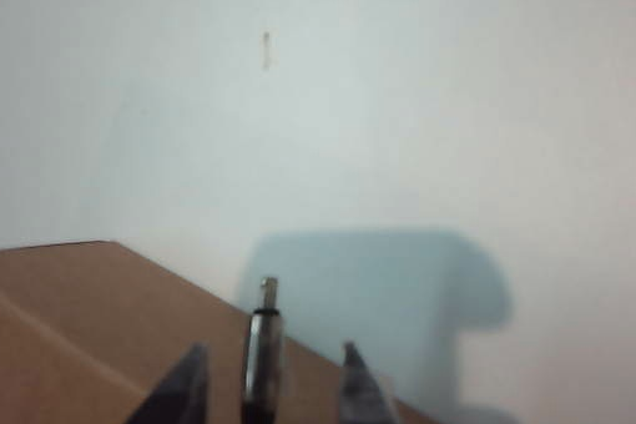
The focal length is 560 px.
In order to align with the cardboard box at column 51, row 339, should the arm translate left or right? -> Left
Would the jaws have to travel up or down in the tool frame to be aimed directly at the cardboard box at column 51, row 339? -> Down
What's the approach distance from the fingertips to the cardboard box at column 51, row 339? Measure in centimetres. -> About 3.1 cm
